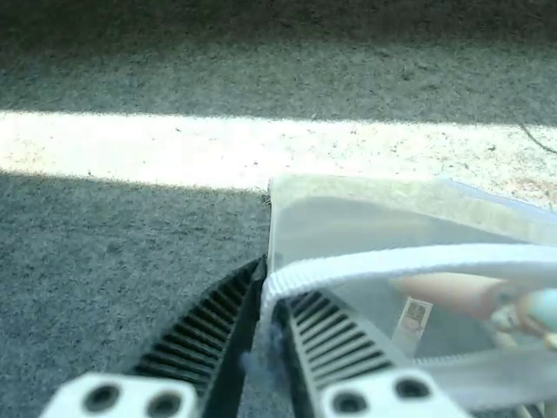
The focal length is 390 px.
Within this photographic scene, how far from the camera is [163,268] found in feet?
0.904

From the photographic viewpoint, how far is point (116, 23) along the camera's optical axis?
38.2 cm

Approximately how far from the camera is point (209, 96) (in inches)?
13.44

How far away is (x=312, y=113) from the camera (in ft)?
1.088

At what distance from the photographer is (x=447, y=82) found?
0.343 metres

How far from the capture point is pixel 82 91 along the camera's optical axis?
347 millimetres

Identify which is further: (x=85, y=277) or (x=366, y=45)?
(x=366, y=45)

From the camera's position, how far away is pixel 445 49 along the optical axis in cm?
36.0

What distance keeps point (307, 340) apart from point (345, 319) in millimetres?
12

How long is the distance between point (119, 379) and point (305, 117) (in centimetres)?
28.1

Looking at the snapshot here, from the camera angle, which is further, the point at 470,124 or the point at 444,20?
the point at 444,20

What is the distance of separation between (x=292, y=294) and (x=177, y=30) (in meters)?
0.339

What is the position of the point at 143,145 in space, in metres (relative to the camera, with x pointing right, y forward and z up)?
(-0.109, 0.321, 0.051)

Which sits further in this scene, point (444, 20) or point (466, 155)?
point (444, 20)

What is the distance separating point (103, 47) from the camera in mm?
369

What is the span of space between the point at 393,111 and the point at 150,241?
0.222 meters

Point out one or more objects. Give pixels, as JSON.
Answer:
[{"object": "pouch", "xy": [392, 226]}]

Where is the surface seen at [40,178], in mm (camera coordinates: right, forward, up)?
(-186, 309, 24)
